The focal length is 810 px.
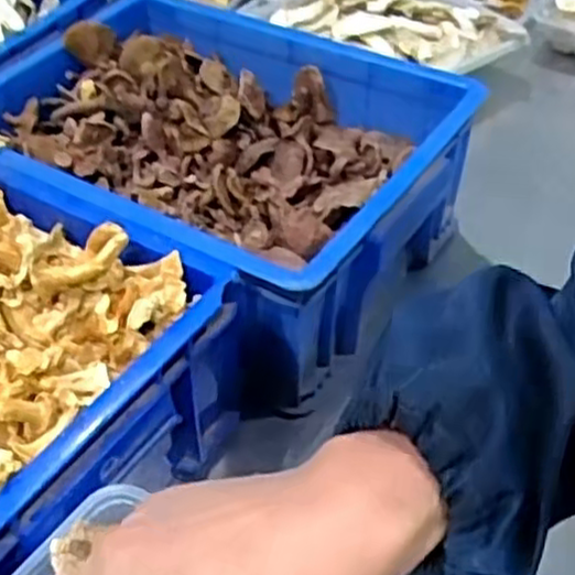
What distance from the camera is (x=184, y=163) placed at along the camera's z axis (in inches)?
26.25

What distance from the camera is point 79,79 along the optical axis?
2.262 ft

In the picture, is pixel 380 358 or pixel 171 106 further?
pixel 171 106

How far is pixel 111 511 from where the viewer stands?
0.368m

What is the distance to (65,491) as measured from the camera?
37.0 centimetres

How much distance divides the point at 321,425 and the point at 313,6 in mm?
488

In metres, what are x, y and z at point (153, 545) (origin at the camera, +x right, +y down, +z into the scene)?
(-0.041, 0.080, 0.246)

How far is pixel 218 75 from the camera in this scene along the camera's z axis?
701 mm

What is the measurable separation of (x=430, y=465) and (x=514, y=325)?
0.194 ft

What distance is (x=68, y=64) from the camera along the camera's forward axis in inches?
26.86

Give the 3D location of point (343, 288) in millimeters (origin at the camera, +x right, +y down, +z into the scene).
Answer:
(35, 0, 514)

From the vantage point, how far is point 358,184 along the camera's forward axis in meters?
0.572

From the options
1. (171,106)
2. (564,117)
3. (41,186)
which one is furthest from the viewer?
(564,117)

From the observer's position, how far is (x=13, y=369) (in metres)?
0.404

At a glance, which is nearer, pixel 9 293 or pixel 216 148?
pixel 9 293

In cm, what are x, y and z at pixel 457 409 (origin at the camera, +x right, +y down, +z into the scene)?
(5.3, 3.8, 25.0)

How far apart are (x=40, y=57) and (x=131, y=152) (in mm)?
115

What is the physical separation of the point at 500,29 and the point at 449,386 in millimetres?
666

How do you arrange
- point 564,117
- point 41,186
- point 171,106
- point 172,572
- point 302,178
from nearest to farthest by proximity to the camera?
point 172,572 < point 41,186 < point 302,178 < point 171,106 < point 564,117

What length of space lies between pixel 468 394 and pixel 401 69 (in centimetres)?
42.9

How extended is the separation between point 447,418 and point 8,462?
0.700 feet

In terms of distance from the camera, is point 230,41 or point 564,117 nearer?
point 230,41

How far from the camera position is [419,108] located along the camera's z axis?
63.4 centimetres
